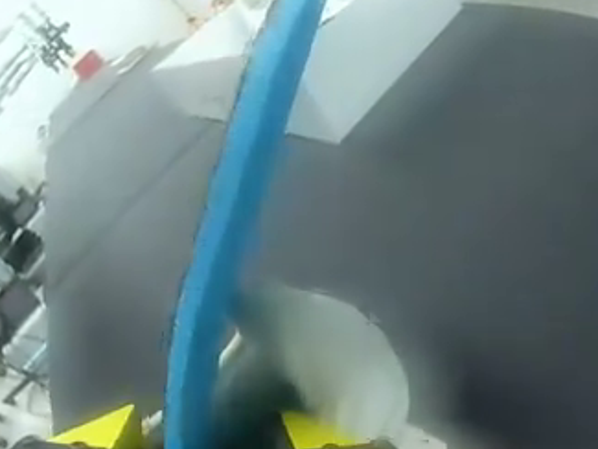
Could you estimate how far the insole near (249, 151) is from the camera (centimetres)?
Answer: Depth: 7.4cm.
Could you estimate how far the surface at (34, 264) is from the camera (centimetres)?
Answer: Depth: 193.6cm.
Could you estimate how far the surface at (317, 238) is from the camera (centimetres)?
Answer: Depth: 29.4cm.
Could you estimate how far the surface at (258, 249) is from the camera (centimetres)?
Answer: Depth: 32.0cm.
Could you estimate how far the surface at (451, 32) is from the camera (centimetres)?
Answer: Depth: 39.0cm.
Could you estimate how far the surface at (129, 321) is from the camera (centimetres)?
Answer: Depth: 34.2cm.
